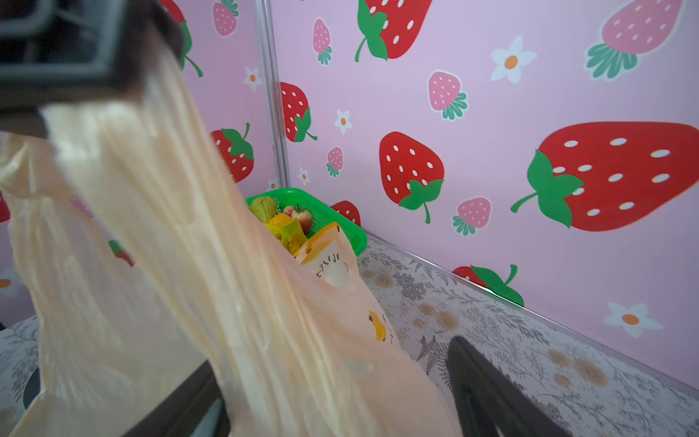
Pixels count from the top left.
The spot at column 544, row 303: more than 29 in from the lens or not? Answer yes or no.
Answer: No.
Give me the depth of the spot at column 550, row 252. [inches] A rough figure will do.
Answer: I'd say 18 in.
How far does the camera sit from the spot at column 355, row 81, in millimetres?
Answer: Estimated at 612 mm.
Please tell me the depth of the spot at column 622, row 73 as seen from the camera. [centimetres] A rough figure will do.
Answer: Looks like 33 cm.
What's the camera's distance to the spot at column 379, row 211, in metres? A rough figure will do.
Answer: It's about 0.70 m away.
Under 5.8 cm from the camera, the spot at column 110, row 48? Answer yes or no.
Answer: Yes.
